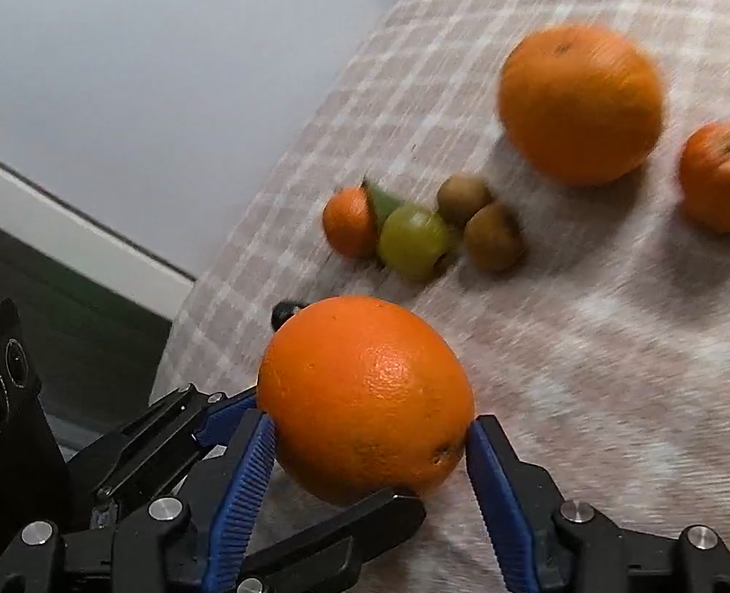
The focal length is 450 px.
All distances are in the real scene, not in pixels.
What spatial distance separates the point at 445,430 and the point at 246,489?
0.056 m

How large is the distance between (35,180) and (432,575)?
379 millimetres

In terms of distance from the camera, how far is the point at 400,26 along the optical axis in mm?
350

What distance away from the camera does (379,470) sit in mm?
115

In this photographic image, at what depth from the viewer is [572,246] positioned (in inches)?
6.70

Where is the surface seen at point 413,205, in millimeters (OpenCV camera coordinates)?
(23, -43, 211)

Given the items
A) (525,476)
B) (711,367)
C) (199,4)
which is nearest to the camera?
(525,476)

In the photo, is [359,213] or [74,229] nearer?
[359,213]

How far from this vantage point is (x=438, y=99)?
27.0 centimetres

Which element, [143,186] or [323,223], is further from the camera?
[143,186]

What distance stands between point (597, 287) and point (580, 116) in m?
0.064

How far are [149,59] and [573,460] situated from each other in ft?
1.288

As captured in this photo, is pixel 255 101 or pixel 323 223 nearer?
pixel 323 223

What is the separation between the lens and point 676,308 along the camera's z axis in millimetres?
132

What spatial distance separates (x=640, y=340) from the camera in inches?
5.37

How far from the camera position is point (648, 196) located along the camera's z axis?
0.509 ft

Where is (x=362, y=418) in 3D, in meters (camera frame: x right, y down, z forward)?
(-0.001, 0.032, 0.115)

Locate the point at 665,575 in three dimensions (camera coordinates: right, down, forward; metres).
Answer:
(0.057, 0.052, 0.059)

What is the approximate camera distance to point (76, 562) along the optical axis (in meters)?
0.061

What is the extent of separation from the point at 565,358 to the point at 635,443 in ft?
0.138

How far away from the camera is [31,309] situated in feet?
1.064

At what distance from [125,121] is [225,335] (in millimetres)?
199

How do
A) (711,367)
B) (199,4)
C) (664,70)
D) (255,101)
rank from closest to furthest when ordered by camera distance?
(711,367) → (664,70) → (199,4) → (255,101)
